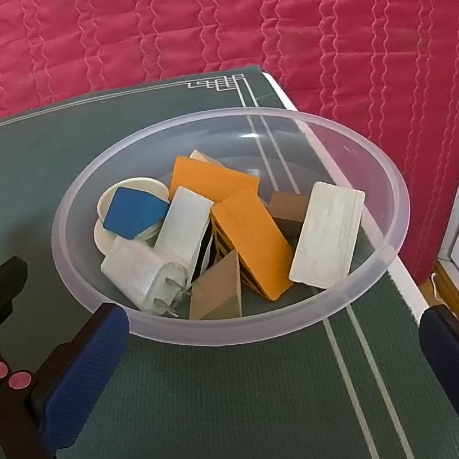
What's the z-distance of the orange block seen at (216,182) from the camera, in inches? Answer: 8.5
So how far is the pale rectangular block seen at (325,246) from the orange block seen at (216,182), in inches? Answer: 3.2
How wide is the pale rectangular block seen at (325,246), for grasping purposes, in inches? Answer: 1.2
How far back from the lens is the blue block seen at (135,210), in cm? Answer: 18.5
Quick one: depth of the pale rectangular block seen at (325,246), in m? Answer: 0.180
